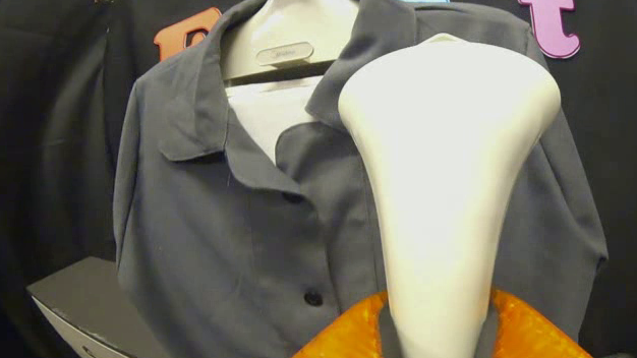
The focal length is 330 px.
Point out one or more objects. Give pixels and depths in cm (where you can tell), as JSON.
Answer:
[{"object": "pale hanger", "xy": [298, 25]}, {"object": "shirt", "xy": [237, 219], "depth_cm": 26.1}, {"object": "box", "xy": [105, 341]}, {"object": "steamer", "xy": [441, 198], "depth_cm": 10.4}]

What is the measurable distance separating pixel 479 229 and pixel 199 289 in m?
0.275

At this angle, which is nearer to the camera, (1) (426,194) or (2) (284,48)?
(1) (426,194)

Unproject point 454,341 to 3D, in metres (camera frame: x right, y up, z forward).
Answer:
(0.040, -0.067, 0.094)

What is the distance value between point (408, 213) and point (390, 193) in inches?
0.45

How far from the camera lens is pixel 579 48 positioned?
2.193 ft

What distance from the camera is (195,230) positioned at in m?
0.278

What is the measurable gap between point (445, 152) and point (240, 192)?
0.186m

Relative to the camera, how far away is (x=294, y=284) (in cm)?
25.4

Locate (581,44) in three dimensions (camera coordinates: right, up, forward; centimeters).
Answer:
(75.8, 46.8, 66.3)

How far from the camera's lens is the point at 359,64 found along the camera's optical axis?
0.715 ft

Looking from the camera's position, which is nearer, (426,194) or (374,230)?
(426,194)

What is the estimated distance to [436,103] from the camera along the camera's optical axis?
4.32 inches

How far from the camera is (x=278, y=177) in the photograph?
22.9cm

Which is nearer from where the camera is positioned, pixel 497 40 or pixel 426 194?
pixel 426 194

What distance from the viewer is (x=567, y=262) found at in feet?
0.577

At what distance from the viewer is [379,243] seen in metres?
0.234

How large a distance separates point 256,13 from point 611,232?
3.807ft
